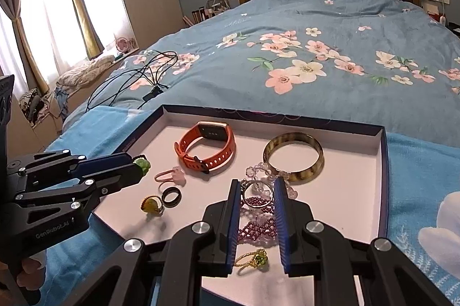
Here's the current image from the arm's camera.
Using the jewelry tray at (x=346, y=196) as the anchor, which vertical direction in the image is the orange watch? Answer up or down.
up
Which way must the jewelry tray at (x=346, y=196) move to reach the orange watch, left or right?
left
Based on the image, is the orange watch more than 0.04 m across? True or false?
true
